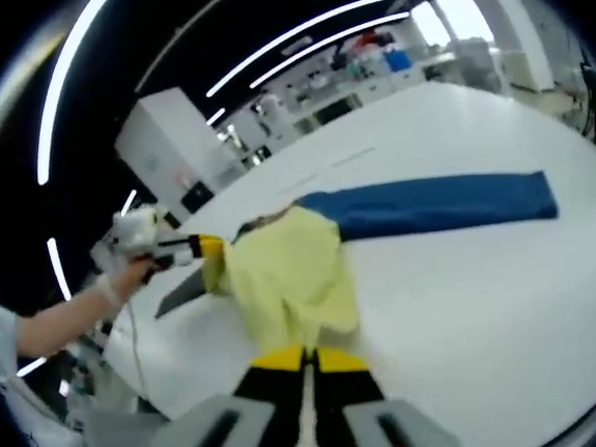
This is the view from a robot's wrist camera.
true distance the point at 481,162 to the point at 379,75	215.6 cm.
true distance the point at 283,356 to the point at 211,182	304.8 cm.
true distance the point at 374,126 to the point at 446,268	56.9 cm.
range to the point at 379,75	174.0 cm.
which farther the point at 374,126 or the point at 211,182	The point at 211,182.
the point at 193,255 observed depth	32.6 cm.
closer to viewer the point at 481,162 vs the point at 446,268	The point at 446,268.
